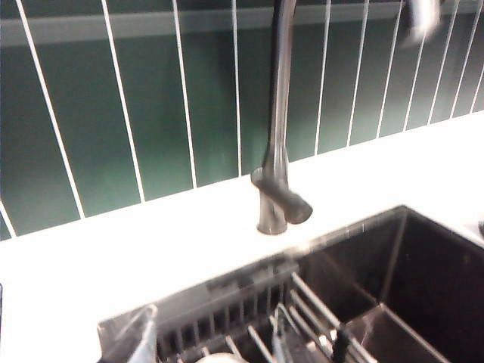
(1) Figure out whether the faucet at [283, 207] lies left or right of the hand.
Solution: right
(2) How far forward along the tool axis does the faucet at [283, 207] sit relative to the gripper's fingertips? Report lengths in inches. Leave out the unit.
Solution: 11.3
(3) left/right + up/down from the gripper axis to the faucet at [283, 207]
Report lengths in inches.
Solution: right 1.9 / down 5.9
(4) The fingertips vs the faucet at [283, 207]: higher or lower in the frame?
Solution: lower
